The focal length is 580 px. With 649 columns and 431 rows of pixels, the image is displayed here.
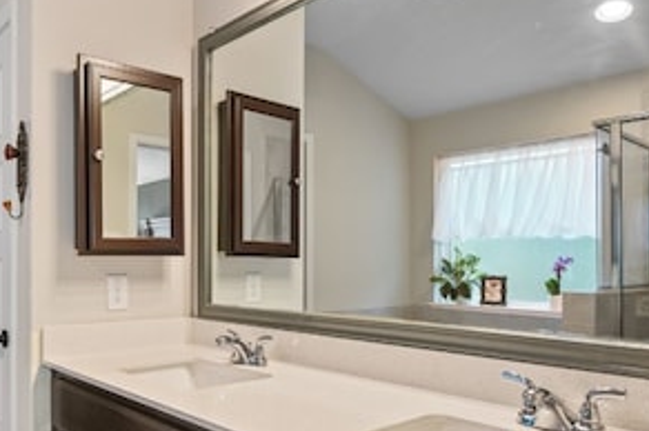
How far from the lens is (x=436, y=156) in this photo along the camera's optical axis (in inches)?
59.8

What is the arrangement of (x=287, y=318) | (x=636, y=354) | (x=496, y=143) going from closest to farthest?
(x=636, y=354) < (x=496, y=143) < (x=287, y=318)

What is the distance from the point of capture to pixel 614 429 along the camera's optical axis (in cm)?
114

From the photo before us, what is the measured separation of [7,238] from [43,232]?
26cm

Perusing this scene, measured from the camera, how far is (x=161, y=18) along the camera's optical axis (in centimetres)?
218

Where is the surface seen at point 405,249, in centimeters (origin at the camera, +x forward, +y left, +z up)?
(157, -20, -10)

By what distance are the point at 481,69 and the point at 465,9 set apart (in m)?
0.17

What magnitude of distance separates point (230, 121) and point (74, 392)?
1.05m

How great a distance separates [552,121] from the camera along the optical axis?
135cm

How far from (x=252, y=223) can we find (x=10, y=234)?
0.85m

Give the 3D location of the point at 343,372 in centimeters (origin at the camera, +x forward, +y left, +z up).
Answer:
(165, -4, -45)

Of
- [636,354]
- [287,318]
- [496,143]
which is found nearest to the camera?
[636,354]

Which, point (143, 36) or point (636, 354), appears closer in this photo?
point (636, 354)

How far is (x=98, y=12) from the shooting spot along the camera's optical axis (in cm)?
199

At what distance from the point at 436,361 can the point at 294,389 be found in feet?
1.17

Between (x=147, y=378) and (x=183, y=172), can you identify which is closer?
(x=147, y=378)

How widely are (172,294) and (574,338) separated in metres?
1.40

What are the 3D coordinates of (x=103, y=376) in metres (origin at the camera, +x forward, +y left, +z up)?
(1.52, 0.62, -0.45)

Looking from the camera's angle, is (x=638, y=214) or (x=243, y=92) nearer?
(x=638, y=214)

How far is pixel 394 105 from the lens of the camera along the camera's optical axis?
5.36ft

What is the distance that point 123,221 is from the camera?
1911 millimetres

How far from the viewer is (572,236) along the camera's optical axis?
1.31 m

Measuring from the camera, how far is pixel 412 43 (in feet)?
5.35
